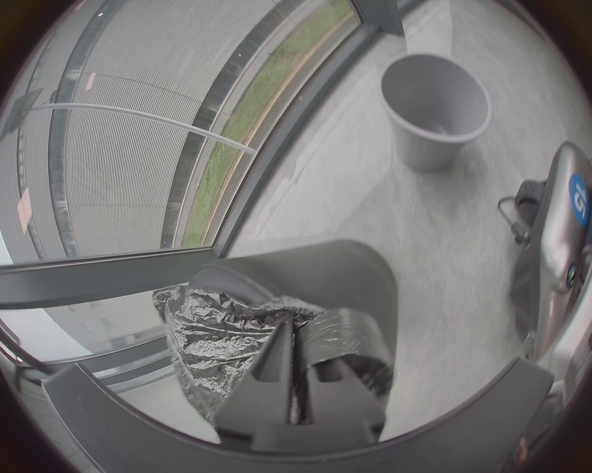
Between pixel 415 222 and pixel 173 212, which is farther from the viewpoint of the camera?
pixel 173 212

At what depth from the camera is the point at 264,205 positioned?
68.5cm

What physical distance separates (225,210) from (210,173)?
22.1 centimetres

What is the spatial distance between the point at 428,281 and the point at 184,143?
0.863 metres

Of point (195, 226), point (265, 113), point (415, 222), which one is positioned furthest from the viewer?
point (195, 226)

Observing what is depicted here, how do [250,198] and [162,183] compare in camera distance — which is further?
[250,198]

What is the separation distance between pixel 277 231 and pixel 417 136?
556 millimetres

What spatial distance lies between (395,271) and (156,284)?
35.17 inches

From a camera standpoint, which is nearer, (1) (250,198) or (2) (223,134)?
(2) (223,134)

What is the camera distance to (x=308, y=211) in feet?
1.895

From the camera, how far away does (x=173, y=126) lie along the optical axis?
34.0 centimetres

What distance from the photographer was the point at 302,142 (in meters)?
0.563

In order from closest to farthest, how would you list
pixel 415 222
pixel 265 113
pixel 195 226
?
pixel 415 222
pixel 265 113
pixel 195 226

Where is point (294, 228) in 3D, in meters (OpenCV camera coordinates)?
(-0.003, -0.034, 0.613)

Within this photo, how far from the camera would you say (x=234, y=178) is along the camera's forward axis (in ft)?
2.098

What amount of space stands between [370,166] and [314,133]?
250 mm

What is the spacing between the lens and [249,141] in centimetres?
55.5

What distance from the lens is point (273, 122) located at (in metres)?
0.552

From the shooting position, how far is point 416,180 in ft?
1.250

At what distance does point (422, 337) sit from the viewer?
37.6 cm

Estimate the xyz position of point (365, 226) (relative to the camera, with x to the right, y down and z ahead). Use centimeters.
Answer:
(21.8, -3.3, 47.4)

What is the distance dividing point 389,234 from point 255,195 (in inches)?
21.68

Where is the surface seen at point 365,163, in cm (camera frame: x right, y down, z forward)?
(22.1, -23.6, 45.6)
